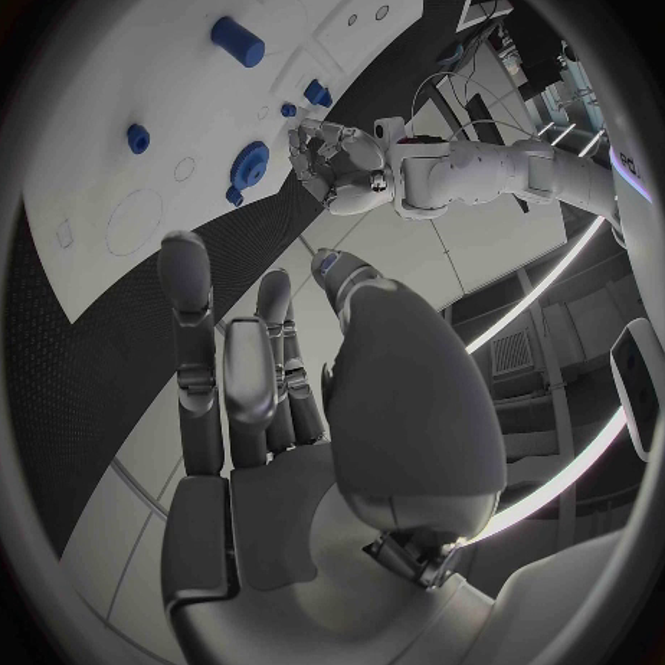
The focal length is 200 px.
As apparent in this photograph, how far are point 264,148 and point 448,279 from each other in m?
1.468

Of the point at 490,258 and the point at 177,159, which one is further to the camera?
the point at 490,258

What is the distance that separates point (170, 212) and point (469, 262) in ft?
5.435

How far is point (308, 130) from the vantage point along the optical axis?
217mm

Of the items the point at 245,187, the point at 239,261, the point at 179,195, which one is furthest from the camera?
the point at 239,261

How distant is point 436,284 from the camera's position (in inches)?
52.02

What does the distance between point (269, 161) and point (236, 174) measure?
3.58 inches

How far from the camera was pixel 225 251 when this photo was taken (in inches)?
15.95

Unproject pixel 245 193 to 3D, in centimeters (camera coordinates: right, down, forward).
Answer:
(-15.1, -19.3, 28.4)

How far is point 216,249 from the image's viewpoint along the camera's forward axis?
1.184 ft

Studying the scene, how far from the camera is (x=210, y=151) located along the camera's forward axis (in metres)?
0.148

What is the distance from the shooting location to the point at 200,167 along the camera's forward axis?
0.154 meters

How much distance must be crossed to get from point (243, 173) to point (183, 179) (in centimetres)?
9.1

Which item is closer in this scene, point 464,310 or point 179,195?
point 179,195

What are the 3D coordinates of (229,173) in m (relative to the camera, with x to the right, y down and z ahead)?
(-0.138, -0.171, 0.205)

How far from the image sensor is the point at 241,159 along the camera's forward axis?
194 mm

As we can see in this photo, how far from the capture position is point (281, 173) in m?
0.335

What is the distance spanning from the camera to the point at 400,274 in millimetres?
1331

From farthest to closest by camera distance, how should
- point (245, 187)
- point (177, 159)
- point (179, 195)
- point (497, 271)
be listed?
point (497, 271)
point (245, 187)
point (179, 195)
point (177, 159)

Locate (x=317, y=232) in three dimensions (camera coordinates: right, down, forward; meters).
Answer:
(-0.100, -0.534, 1.225)

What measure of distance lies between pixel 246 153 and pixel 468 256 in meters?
1.558

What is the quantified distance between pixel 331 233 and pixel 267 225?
2.499ft

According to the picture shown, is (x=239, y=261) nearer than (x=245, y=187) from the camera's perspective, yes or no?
No
